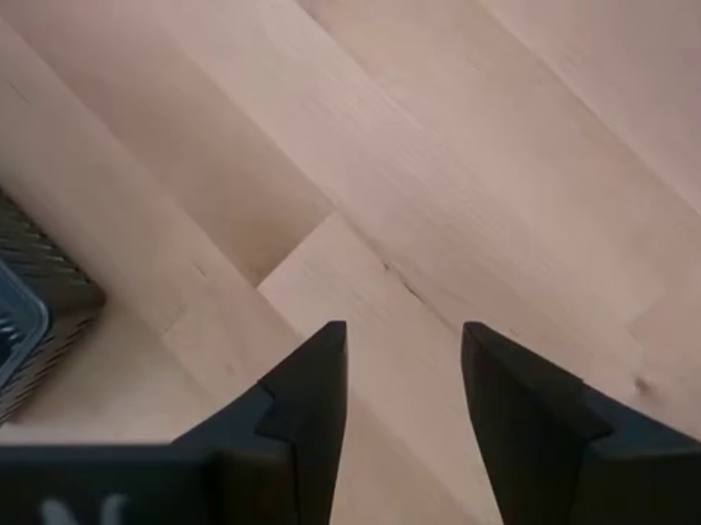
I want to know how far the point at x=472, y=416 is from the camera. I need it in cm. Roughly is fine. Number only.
10
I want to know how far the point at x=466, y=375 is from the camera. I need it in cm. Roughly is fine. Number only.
10
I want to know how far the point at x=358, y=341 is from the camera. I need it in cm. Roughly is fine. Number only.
19
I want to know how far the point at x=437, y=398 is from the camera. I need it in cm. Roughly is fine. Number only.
18
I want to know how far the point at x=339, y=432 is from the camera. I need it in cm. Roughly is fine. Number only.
9
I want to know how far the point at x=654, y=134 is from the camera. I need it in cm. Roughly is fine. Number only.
16
